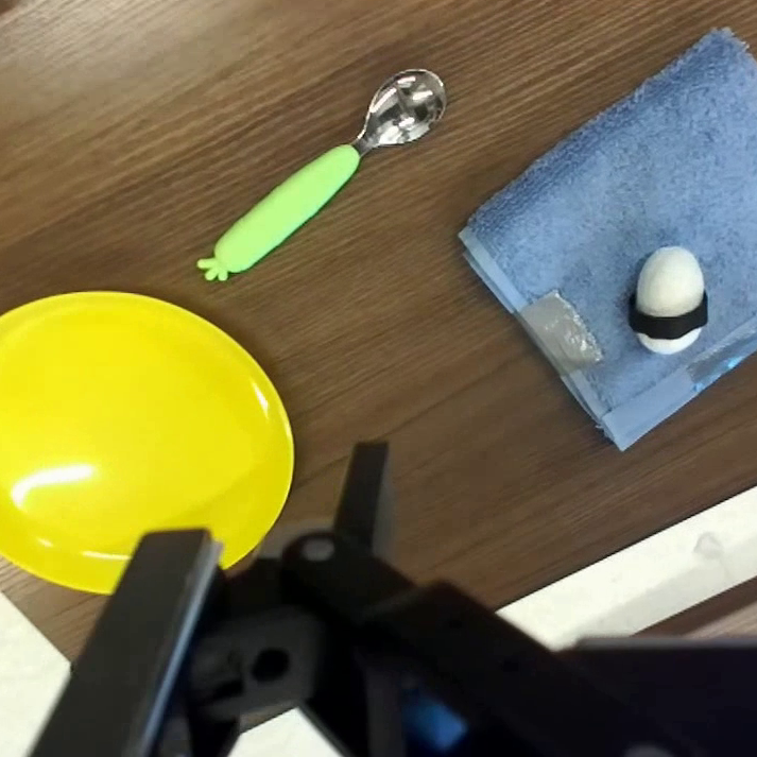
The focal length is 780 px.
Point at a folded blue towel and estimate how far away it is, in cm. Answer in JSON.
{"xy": [702, 152], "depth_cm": 39.6}
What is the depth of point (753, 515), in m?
1.440
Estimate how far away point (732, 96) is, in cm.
38.5
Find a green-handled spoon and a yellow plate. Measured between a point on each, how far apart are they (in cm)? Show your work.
Green-handled spoon: pixel (284, 209), depth ≈ 38.7 cm
Yellow plate: pixel (108, 437), depth ≈ 43.6 cm
Gap in the image plane ≈ 16.1 cm
Depth gap = 43.6 − 38.7 = 4.9 cm
Straight-line distance = √(gap in the image plane² + depth gap²) = √(16.1² + 4.9²) = 16.8 cm
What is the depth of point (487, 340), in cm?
44.9
